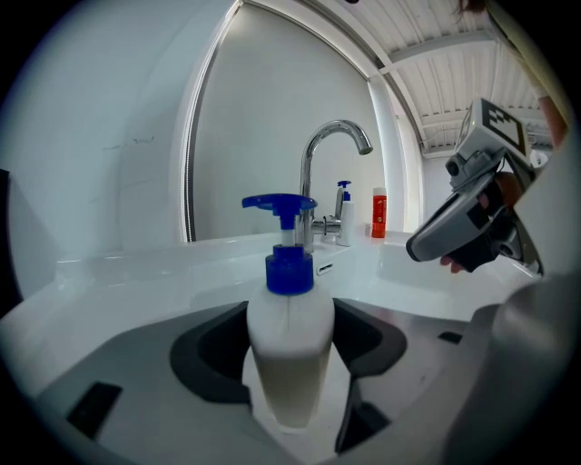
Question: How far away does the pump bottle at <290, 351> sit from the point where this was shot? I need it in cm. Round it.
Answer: 6 cm

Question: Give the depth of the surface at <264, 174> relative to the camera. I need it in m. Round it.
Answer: 0.44 m

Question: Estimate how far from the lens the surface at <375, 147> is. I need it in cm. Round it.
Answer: 103 cm

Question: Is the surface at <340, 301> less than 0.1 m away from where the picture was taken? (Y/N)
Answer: Y

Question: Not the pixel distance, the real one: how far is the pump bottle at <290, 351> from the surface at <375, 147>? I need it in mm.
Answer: 1505 mm

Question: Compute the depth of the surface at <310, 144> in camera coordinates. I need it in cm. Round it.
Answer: 25 cm

